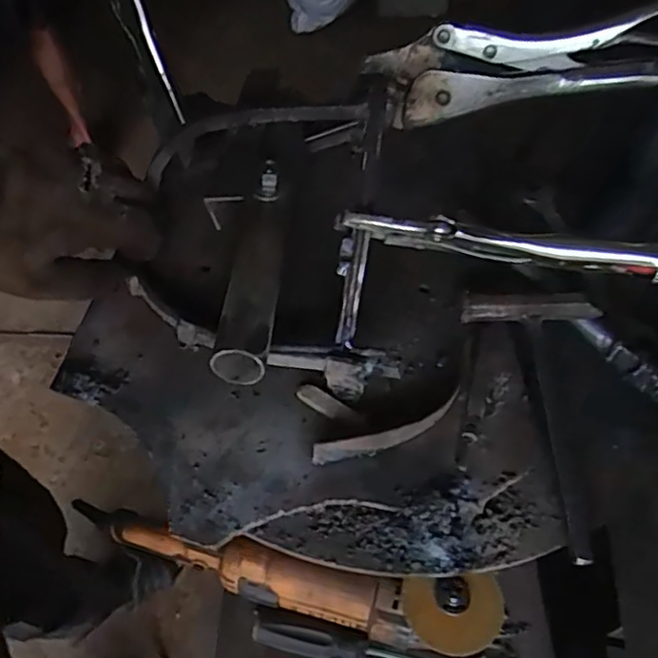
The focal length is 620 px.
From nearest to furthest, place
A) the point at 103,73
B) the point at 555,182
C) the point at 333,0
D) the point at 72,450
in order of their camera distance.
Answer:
the point at 555,182, the point at 72,450, the point at 103,73, the point at 333,0

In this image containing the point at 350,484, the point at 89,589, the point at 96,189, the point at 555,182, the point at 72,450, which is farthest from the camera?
the point at 72,450

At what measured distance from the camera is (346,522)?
36.4 centimetres

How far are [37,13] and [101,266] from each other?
1.36 m

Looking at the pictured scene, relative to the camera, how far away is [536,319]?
428 millimetres

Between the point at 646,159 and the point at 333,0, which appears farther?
the point at 333,0

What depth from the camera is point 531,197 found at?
0.57 m

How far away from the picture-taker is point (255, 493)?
34.6 centimetres

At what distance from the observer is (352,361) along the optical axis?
14.52 inches

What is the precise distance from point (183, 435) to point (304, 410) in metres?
0.07

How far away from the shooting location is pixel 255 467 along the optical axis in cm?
35.8

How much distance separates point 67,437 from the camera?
1.31 m

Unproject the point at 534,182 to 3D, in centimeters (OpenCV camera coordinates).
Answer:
(19.0, -13.6, 56.8)

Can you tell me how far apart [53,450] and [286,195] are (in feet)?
3.48

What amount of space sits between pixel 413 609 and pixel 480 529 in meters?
0.22

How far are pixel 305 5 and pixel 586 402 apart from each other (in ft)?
8.30

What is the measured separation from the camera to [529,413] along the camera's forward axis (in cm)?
40.0

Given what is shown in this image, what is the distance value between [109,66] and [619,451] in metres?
1.52

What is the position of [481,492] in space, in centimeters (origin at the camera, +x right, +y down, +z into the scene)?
(8.8, 9.5, 35.7)

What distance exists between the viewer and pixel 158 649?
1.05 metres

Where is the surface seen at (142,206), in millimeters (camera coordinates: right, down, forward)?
(-124, -81, 408)

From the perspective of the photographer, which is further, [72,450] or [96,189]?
[72,450]

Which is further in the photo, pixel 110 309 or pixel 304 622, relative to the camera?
pixel 304 622
